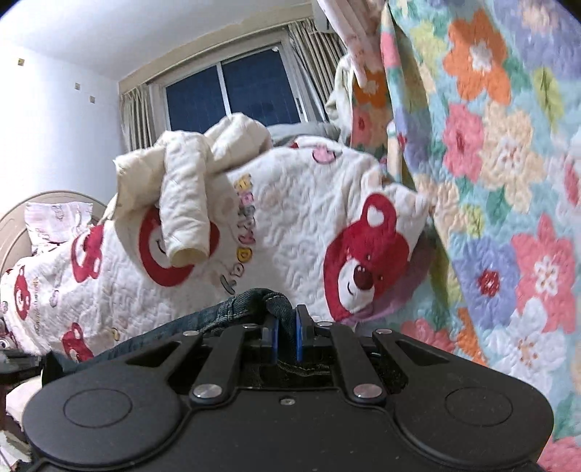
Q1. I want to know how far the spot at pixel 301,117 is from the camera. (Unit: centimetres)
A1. ~212.2 centimetres

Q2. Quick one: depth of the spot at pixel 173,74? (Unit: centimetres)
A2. ~220.0 centimetres

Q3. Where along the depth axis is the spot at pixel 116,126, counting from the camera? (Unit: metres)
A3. ~2.199 metres

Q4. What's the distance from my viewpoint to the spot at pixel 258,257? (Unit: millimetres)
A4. ~568 millimetres

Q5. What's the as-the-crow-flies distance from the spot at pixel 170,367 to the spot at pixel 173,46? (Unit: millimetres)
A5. ~3060 millimetres

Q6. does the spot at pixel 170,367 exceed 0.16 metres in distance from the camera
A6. no

